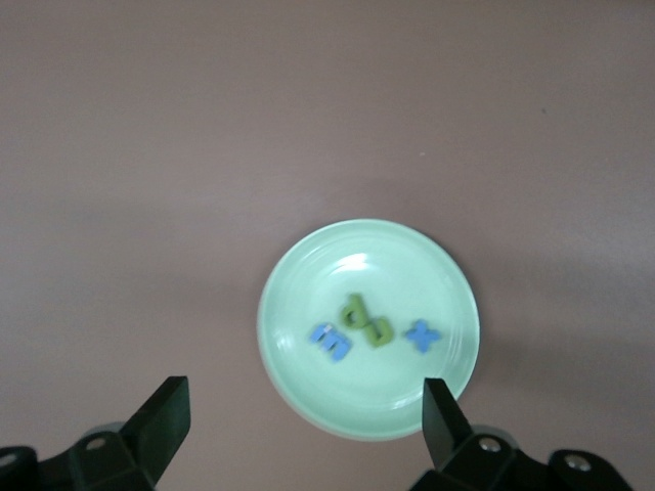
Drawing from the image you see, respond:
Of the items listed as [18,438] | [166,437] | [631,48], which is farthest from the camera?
[18,438]

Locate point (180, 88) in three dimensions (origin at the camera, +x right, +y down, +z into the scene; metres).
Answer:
(-0.159, -0.171, 0.419)

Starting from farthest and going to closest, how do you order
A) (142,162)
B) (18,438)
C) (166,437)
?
(18,438) → (142,162) → (166,437)

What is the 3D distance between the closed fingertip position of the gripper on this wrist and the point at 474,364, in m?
0.22

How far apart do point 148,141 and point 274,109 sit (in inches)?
5.73

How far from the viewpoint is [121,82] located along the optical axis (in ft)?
1.42

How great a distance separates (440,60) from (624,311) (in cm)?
27.5

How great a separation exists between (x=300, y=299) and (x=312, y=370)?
0.233 feet

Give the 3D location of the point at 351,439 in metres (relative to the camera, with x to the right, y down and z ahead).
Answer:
(0.020, 0.187, 0.389)

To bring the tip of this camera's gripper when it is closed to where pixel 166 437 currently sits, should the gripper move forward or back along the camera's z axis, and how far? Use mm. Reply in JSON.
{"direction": "back", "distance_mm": 35}

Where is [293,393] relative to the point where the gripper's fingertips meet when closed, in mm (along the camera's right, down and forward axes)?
(-25, 75, 214)

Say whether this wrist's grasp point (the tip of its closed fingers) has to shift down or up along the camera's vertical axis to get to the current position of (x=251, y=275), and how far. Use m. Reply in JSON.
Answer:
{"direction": "up", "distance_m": 0.036}

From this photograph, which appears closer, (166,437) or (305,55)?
(166,437)

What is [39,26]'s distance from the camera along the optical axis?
0.46 m

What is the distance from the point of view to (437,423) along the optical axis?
12.7 cm

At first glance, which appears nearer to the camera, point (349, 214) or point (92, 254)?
point (349, 214)

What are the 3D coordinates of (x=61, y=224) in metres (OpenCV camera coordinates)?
(-0.309, -0.029, 0.452)

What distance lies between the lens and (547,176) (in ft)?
1.14

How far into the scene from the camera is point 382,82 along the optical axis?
14.82 inches

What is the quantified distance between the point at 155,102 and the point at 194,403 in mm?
327

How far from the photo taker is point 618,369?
1.111 ft

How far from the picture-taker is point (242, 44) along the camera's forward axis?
405 mm

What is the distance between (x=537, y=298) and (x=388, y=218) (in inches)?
5.94

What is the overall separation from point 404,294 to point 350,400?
11.5 centimetres

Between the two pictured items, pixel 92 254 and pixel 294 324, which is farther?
pixel 92 254

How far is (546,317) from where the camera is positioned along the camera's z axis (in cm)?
35.0

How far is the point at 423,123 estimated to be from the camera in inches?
14.53
